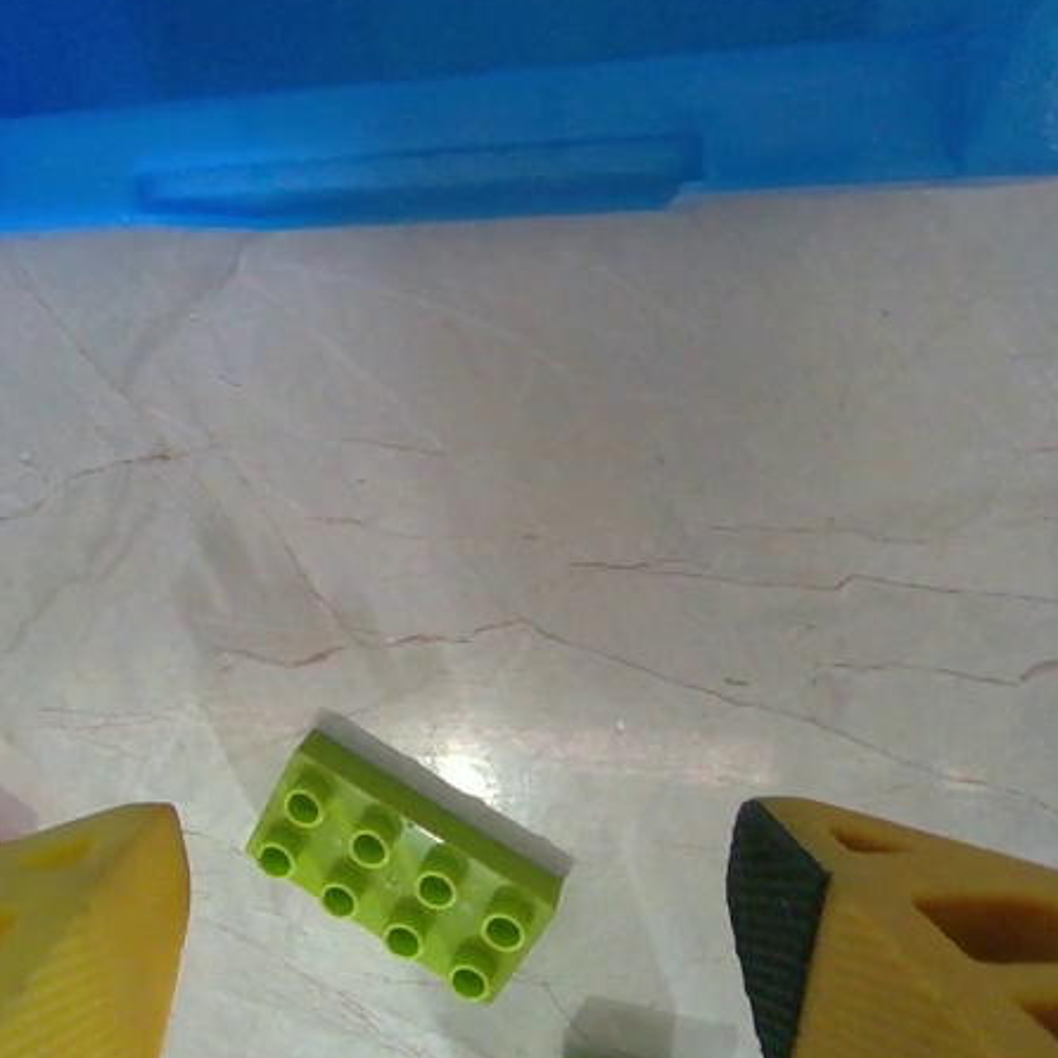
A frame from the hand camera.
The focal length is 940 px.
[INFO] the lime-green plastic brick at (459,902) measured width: 3 centimeters
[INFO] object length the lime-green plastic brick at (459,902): 6 centimeters
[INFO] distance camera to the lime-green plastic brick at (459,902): 20 centimeters
